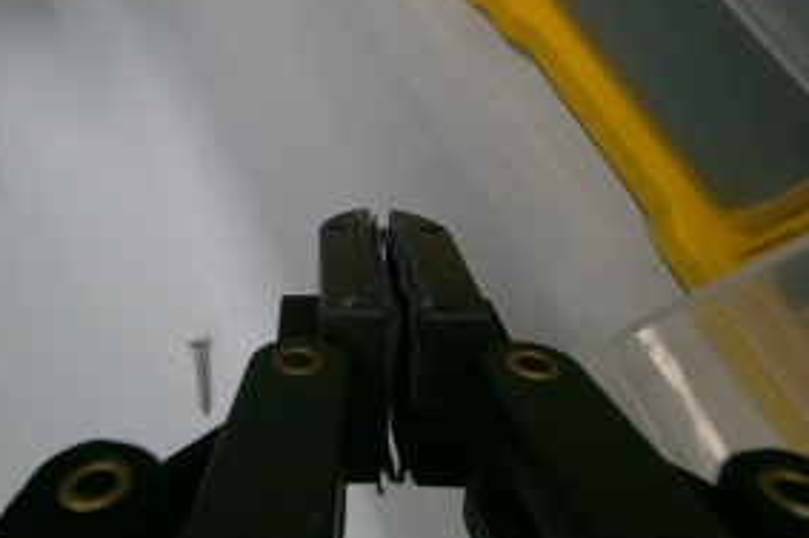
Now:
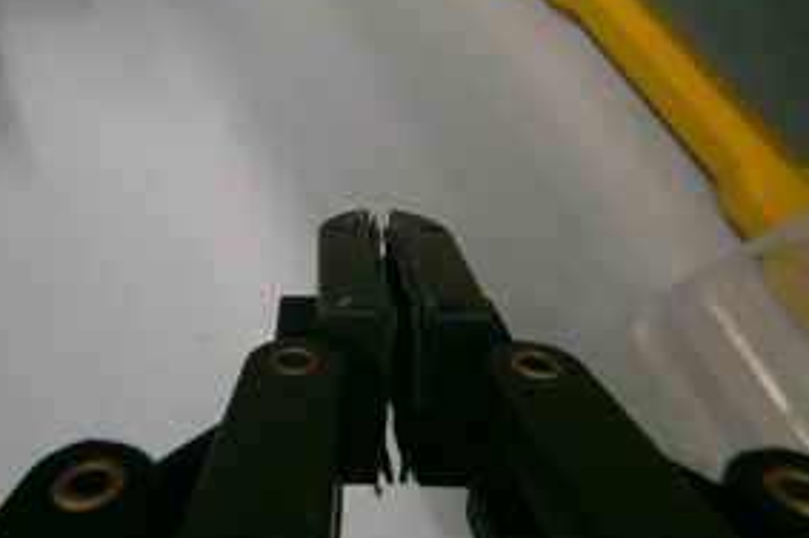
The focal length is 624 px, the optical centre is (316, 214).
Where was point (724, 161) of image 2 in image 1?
[657, 201]
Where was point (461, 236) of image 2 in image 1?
hidden
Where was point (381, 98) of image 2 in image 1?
[343, 128]
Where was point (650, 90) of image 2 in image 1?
[594, 129]
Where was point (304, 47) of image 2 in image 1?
[271, 75]
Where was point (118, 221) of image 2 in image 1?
[89, 244]
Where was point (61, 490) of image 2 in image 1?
on the gripper
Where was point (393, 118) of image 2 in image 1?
[353, 148]
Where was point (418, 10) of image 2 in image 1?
[381, 41]
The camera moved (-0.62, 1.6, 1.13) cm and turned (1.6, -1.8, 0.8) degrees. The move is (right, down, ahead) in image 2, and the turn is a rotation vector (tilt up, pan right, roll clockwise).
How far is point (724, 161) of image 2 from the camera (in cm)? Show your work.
Match in image 1: (657, 201)
Lens distortion: small
With the camera's turn undone = (657, 201) rotated by (-1.6, 1.8, -0.8) degrees = (683, 213)
Parallax in y = 213 - 161 = 52 px
Pixels from centre = 213 - 214 = -1 px
Depth = (focal length * move down - pixels from centre * move ahead) / parallax = (624 * 1.6 - (-1) * 1.13) / 52 = (998.4 - (-1.13)) / 52 = 999.53 / 52 = 19.2 cm
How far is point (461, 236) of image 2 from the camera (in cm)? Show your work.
Match in image 1: hidden, so can't triangulate
Depth by eye ≈ 20.7 cm
